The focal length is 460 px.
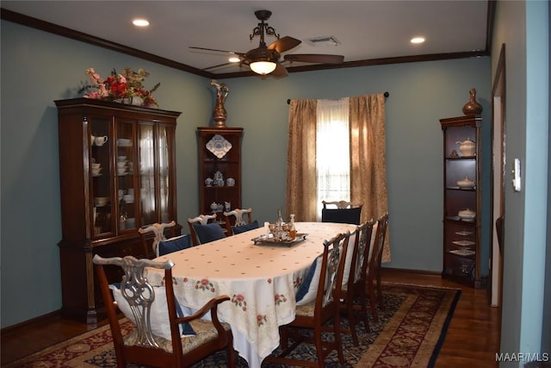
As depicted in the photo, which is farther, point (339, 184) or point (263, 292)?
point (339, 184)

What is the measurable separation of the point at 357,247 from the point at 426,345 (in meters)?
0.96

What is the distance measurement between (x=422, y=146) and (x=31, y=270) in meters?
4.57

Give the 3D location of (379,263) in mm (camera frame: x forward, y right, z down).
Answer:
(4234, 953, 727)

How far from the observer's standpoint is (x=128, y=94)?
184 inches

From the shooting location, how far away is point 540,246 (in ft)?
5.60

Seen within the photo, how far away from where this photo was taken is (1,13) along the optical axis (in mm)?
3891

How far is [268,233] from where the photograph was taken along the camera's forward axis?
4.19m

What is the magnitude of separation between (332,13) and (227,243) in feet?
7.35

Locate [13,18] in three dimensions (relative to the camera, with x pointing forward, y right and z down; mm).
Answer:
(3992, -2270, -1431)

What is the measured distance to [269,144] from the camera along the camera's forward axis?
666 cm

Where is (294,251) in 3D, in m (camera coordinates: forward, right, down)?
(3.47, 0.15, 0.51)

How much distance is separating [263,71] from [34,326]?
3.07m

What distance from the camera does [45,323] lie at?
4.27m

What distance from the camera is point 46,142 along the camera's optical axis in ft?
14.2

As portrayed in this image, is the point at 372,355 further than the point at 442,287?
No

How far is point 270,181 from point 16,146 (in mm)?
3438

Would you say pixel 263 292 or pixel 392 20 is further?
pixel 392 20

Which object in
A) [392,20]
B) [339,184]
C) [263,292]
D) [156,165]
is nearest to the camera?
[263,292]

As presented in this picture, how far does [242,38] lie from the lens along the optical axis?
16.2 ft

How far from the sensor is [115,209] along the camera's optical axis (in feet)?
15.0

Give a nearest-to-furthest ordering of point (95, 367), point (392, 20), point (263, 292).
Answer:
point (263, 292) → point (95, 367) → point (392, 20)

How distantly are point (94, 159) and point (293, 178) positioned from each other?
281cm
